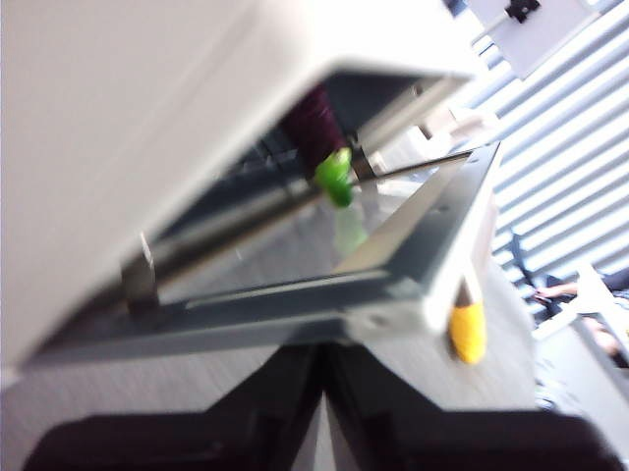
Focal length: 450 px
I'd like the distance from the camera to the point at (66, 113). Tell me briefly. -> The depth of the point at (66, 113) is 0.093 m.
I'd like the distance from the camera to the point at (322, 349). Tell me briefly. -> The depth of the point at (322, 349) is 0.108 m.
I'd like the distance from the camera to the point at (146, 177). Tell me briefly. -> The depth of the point at (146, 177) is 0.092 m.
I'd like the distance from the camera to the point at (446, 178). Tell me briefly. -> The depth of the point at (446, 178) is 0.225 m.
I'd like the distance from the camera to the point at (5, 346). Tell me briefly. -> The depth of the point at (5, 346) is 0.133 m.
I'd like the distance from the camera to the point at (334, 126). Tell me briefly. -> The depth of the point at (334, 126) is 0.275 m.
